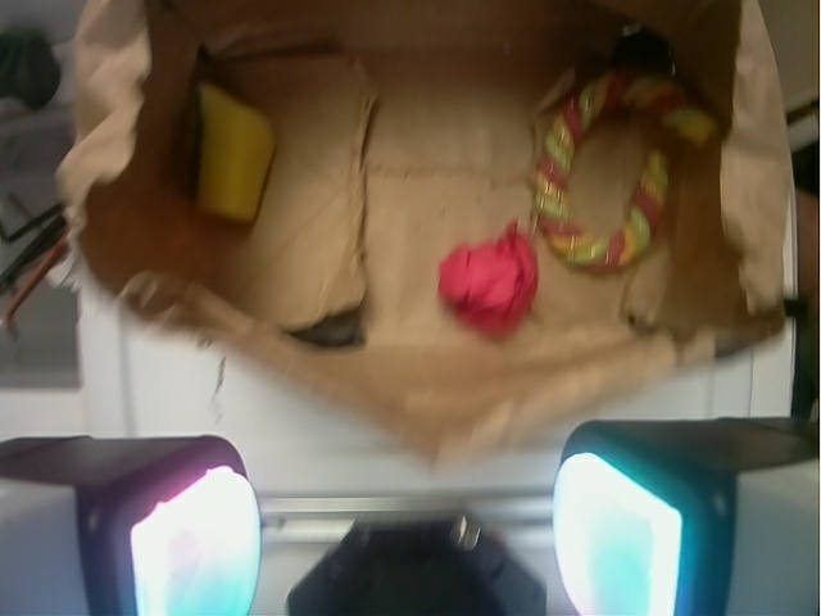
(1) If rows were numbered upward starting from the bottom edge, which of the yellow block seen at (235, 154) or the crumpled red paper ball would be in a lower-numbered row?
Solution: the crumpled red paper ball
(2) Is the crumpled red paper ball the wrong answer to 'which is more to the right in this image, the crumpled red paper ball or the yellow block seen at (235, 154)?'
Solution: no
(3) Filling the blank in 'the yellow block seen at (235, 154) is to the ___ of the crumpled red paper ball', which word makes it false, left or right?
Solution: right
